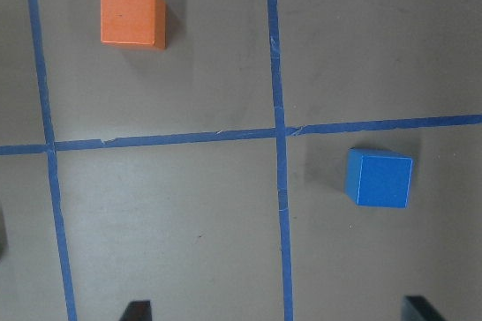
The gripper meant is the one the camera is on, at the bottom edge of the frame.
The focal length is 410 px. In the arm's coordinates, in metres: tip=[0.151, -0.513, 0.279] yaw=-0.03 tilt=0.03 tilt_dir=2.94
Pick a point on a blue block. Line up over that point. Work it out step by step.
Blue block: at (378, 179)
Spot straight below the gripper: (262, 190)
Offset right in the picture ≈ 0.108 m
Offset up in the picture ≈ 0.017 m
Picture right, in the arm's axes = (cos(yaw), sin(yaw)) = (cos(-0.03), sin(-0.03)) = (1.000, -0.030)
Picture up, in the arm's axes = (-sin(yaw), cos(yaw)) = (0.030, 1.000)
Move = offset right × picture right + offset up × picture up = 0.108 × (1.000, -0.030) + 0.017 × (0.030, 1.000) = (0.109, 0.014) m
Goal = tip + move = (0.151, -0.513) + (0.109, 0.014) = (0.260, -0.499) m
Distance to move = √(0.109² + 0.014²) = 0.110 m
Lined up before moving (within 0.02 m)? 0.110 ≥ 0.02, so no
